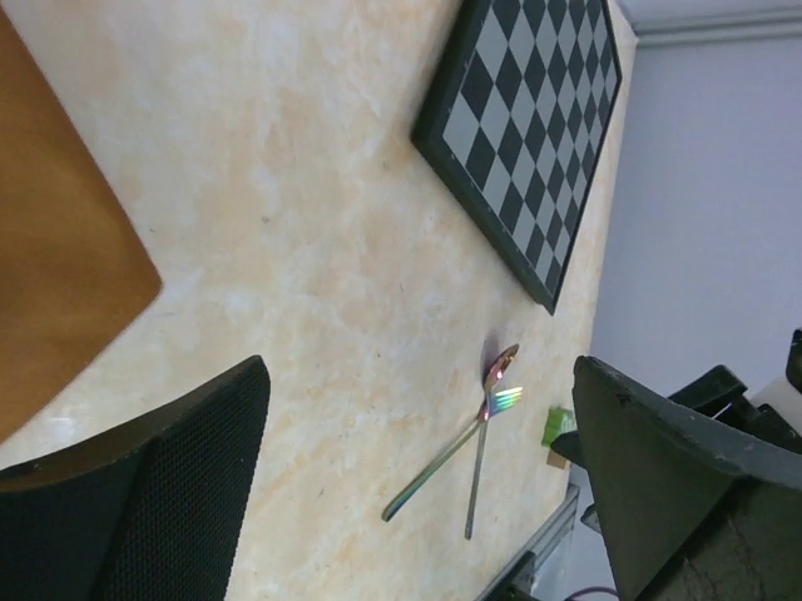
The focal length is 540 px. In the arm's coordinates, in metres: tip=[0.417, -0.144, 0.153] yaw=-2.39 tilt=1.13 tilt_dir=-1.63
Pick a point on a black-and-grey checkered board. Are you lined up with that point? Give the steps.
Black-and-grey checkered board: pixel (510, 130)
Spot straight below the gripper: (147, 311)
Offset right in the picture: about 0.291 m
Offset up in the picture: about 0.096 m
Picture right, in the arm's axes = (cos(yaw), sin(yaw)) = (cos(-2.39), sin(-2.39)) = (-0.731, -0.683)
Picture up, in the arm's axes = (-sin(yaw), cos(yaw)) = (0.683, -0.731)
Move = offset right * picture right + offset up * picture up = 0.291 * (-0.731, -0.683) + 0.096 * (0.683, -0.731) = (-0.147, -0.269) m
New position = tip + move = (0.417, -0.144) + (-0.147, -0.269) = (0.270, -0.413) m
Distance to move = sqrt((-0.147)^2 + (-0.269)^2) = 0.307 m
Lined up (within 0.02 m)? 0.307 >= 0.02, so no
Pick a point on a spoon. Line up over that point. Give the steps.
Spoon: pixel (506, 357)
Spot straight below the gripper: (147, 311)
Offset right in the picture: about 0.341 m
Offset up in the picture: about -0.107 m
Picture right, in the arm's axes = (cos(yaw), sin(yaw)) = (cos(-2.39), sin(-2.39)) = (-0.731, -0.683)
Picture up, in the arm's axes = (-sin(yaw), cos(yaw)) = (0.683, -0.731)
Move = offset right * picture right + offset up * picture up = 0.341 * (-0.731, -0.683) + (-0.107) * (0.683, -0.731) = (-0.322, -0.155) m
New position = tip + move = (0.417, -0.144) + (-0.322, -0.155) = (0.095, -0.299) m
Distance to move = sqrt((-0.322)^2 + (-0.155)^2) = 0.357 m
Already lined up (within 0.02 m)? 0.357 >= 0.02, so no
